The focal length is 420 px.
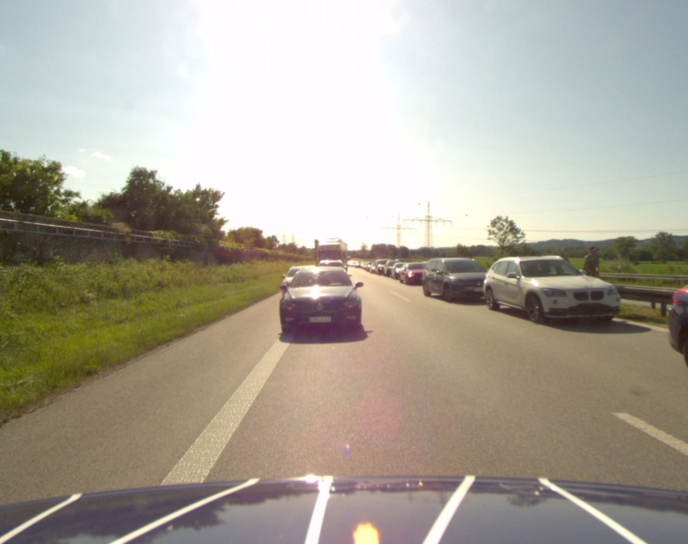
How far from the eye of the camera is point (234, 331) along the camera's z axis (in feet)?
34.7

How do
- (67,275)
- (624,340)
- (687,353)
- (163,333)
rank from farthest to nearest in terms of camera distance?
(67,275) → (163,333) → (624,340) → (687,353)

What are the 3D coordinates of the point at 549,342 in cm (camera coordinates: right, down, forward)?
(393, 136, 825)

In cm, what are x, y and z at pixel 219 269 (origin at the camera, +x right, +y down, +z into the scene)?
(-839, -15, 2785)

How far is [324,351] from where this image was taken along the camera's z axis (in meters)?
7.99

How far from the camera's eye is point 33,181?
13.4m

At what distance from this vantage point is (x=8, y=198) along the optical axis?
14.2 metres

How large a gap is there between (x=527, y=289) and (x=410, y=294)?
10.3 m

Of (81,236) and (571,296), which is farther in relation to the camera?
(81,236)

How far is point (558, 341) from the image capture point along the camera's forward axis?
8451 mm

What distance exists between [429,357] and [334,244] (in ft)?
109

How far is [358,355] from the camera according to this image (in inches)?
294

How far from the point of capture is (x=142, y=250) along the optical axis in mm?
18588

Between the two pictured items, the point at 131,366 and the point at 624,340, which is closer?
the point at 131,366

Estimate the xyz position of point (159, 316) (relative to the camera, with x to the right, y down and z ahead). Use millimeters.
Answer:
(-6015, 1433, 13397)

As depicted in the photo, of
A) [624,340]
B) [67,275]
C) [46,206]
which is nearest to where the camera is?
[624,340]

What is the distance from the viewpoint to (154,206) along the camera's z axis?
884 inches

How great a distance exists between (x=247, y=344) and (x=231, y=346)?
0.32 m

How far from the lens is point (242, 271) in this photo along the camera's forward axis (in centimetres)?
3129

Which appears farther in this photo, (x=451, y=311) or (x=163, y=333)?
(x=451, y=311)

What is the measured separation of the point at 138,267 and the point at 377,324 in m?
11.2

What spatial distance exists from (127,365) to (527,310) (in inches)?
342

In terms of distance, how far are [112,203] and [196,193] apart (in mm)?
8202
